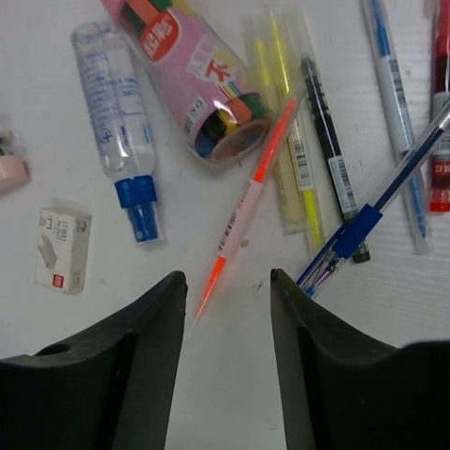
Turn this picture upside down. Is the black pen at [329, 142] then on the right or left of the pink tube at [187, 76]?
Left.
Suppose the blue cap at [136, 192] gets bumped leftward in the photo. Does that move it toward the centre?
No.
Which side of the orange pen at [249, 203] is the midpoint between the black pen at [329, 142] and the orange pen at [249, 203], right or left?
Right.
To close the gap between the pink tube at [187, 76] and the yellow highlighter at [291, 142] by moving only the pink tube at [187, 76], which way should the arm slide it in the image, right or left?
Right.
